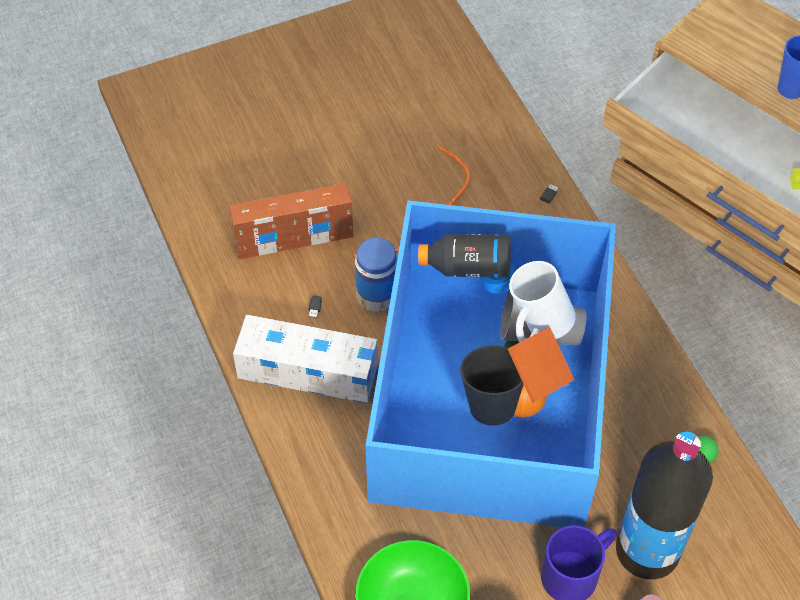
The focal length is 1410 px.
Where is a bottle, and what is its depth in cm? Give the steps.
Position in the image: (469, 255)
Opposite edges: (418, 255), (510, 255)
Size in the image = 510 - 418 = 92 px
Physical size ≈ 13.3 cm
Distance from the camera = focal length · physical size / size in the image = 1410 · 13.3 / 92 = 203.8 cm
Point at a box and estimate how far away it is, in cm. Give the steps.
Position in the image: (292, 221)
Opposite edges: (233, 232), (351, 210)
Size in the image = √((351 - 233)² + (232 - 210)²) = 120 px
Physical size ≈ 18.2 cm
Distance from the camera = focal length · physical size / size in the image = 1410 · 18.2 / 120 = 213.8 cm
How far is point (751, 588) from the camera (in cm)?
188.6
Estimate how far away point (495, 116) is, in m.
2.340
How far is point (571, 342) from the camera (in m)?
2.024
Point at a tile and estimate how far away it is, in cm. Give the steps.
Position in the image: (541, 364)
Opposite edges: (529, 338), (553, 391)
Size in the image = √((553 - 529)² + (391 - 338)²) = 58 px
Physical size ≈ 7.8 cm
Distance from the camera = focal length · physical size / size in the image = 1410 · 7.8 / 58 = 189.6 cm
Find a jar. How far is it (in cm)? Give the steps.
Position in the image: (375, 273)
Opposite edges: (355, 271), (393, 277)
Size in the image = √((393 - 355)² + (277 - 271)²) = 38 px
Physical size ≈ 5.7 cm
Distance from the camera = focal length · physical size / size in the image = 1410 · 5.7 / 38 = 211.5 cm
